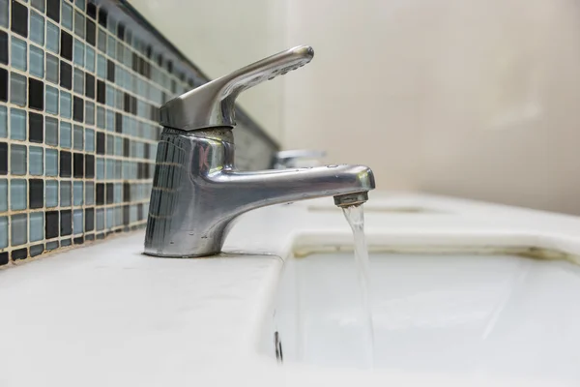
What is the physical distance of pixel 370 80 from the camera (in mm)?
1967

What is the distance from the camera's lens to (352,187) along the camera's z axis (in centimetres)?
34

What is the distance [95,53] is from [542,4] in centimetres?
178

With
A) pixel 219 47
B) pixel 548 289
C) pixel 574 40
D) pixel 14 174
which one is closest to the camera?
pixel 14 174

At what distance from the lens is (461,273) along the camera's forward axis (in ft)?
1.74

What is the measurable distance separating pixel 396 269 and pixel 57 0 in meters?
0.39

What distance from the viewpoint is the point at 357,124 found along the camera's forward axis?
6.49 ft

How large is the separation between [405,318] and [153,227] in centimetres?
25

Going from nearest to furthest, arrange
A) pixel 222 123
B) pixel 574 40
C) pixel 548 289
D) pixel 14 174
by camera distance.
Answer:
pixel 14 174 → pixel 222 123 → pixel 548 289 → pixel 574 40

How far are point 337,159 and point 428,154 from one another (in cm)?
34

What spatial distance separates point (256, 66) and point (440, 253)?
0.30 m

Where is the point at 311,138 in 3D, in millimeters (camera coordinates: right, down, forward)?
(84, -211, 1994)

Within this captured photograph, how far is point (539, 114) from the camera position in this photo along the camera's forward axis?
5.76 feet

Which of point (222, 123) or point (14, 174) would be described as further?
point (222, 123)

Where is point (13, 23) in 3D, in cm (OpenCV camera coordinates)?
(-17, -10, 31)

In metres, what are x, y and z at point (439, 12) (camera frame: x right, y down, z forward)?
(0.56, -0.68, 1.93)

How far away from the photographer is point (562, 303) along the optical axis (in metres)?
0.47

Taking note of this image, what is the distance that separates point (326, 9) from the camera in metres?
1.97

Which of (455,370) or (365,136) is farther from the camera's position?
(365,136)

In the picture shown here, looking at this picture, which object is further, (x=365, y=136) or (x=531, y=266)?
(x=365, y=136)

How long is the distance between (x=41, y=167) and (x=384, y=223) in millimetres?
445

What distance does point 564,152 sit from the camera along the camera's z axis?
1.75 m

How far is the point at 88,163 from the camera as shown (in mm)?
417
